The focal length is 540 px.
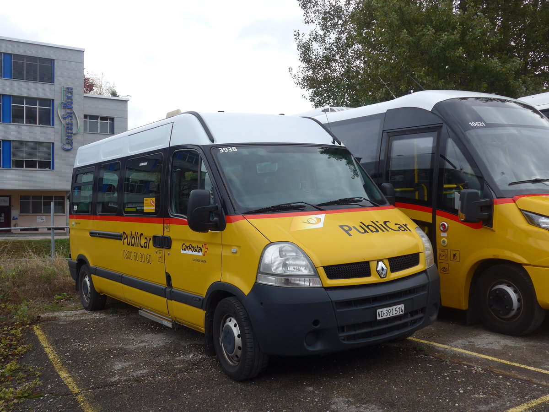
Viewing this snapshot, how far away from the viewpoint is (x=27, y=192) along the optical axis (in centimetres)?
4241

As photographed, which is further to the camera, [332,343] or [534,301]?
[534,301]

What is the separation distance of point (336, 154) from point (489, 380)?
271 centimetres

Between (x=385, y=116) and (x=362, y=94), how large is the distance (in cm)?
1153

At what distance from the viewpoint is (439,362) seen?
501cm

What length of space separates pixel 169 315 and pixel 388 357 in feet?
7.77

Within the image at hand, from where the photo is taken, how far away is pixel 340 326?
433cm

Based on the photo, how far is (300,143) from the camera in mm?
5750

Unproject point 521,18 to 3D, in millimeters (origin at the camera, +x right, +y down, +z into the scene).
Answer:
(7870, -5959, 17109)

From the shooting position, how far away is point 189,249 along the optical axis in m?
5.37

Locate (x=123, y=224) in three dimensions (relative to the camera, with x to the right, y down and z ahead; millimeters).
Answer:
(-1949, 245, 6918)

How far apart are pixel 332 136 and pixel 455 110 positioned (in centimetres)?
163

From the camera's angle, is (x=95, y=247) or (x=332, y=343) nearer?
(x=332, y=343)

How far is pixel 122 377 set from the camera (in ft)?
16.6

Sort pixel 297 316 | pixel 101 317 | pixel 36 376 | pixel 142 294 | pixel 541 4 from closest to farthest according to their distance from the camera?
pixel 297 316 < pixel 36 376 < pixel 142 294 < pixel 101 317 < pixel 541 4

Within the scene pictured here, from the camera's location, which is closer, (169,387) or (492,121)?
(169,387)

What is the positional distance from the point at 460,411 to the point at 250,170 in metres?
2.74

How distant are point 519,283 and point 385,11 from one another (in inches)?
475

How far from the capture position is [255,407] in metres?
4.19

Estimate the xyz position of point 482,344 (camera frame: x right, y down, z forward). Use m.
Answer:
(2.16, 1.44, 5.57)

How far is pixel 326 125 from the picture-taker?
925cm

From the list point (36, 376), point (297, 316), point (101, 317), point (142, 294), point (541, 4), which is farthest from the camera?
point (541, 4)

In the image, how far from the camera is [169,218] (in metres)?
5.73
